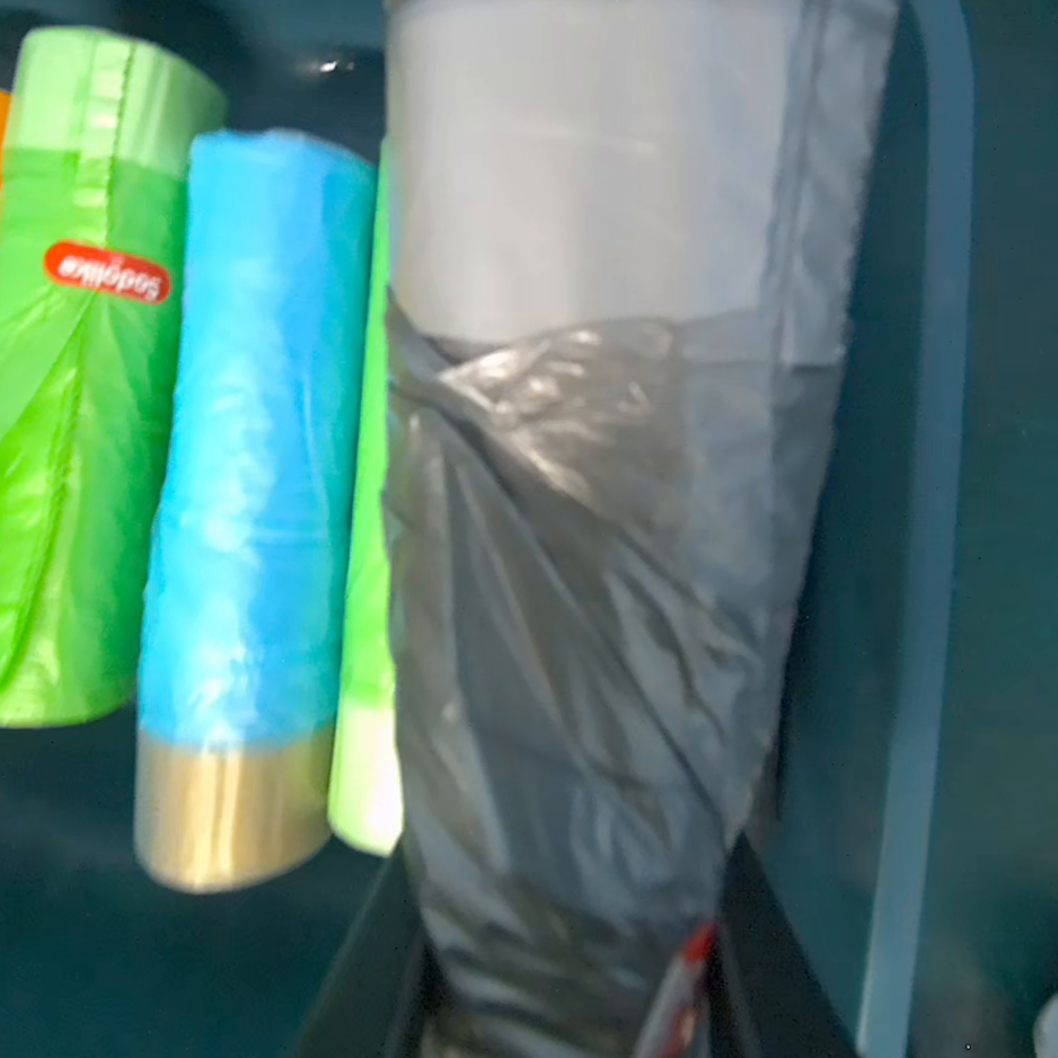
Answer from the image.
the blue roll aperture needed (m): 0.041
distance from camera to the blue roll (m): 0.159
